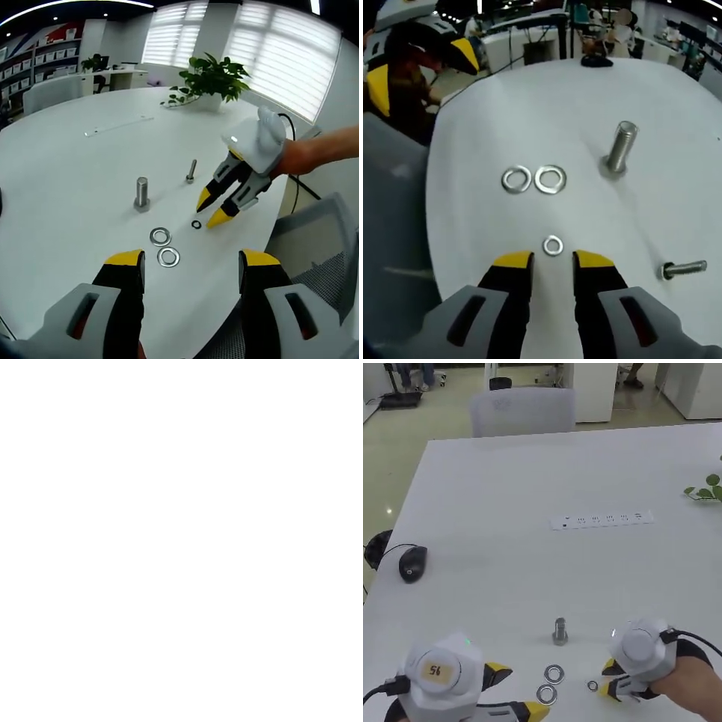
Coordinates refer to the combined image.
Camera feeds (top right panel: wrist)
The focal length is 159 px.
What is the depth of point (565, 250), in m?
0.136
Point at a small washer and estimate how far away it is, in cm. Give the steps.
Position in the image: (554, 244)
Edge pixels: (545, 238), (560, 253)
Size in the image = √((560 − 545)² + (253 − 238)²) = 21 px
Physical size ≈ 1.9 cm
Distance = focal length × physical size ÷ size in the image = 159 × 1.9 ÷ 21 = 14.4 cm
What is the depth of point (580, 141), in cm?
20.3
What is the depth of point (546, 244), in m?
0.140
